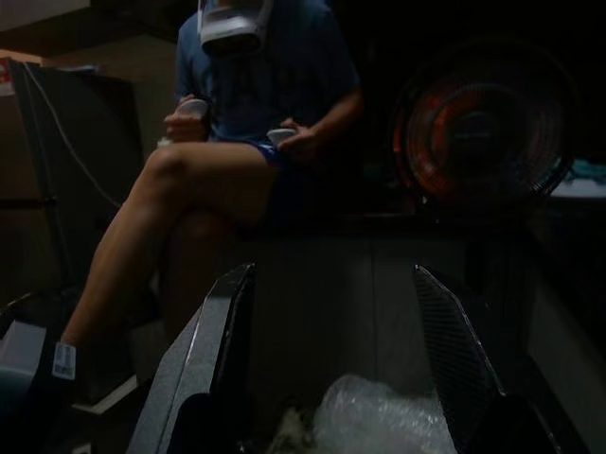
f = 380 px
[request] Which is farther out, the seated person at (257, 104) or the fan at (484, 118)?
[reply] I'd go with the seated person.
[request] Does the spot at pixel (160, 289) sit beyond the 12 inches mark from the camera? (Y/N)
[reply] Y
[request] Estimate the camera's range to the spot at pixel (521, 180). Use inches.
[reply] Somewhere near 27.0 inches.
